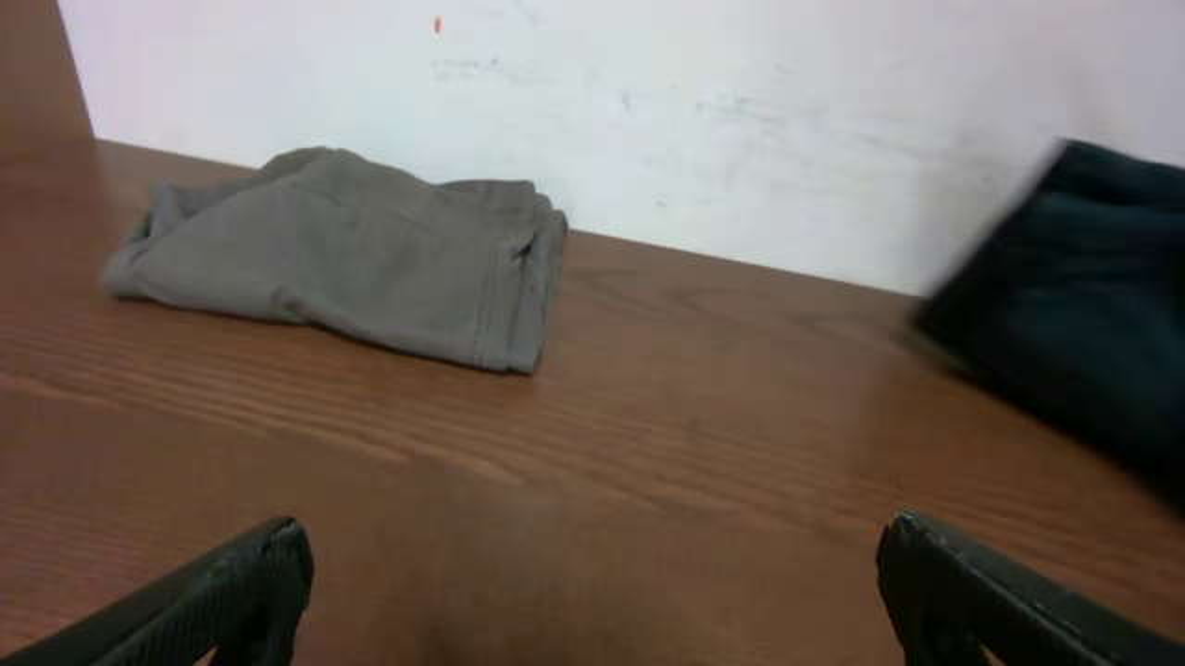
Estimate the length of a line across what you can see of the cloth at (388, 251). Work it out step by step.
True size ≈ 28.9 cm
Edges: (152, 205), (555, 284)
Size in pixels = √((555 − 152)² + (284 − 205)²) = 411 px
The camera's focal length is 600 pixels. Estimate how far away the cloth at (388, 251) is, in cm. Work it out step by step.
Depth = focal length × true size / size in pixels = 600 × 28.9 / 411 = 42.2 cm
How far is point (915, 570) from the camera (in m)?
0.085
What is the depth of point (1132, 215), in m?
0.388
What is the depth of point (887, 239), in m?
0.574
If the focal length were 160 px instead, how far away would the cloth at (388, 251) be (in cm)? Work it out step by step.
Depth = focal length × true size / size in pixels = 160 × 28.9 / 411 = 11.3 cm
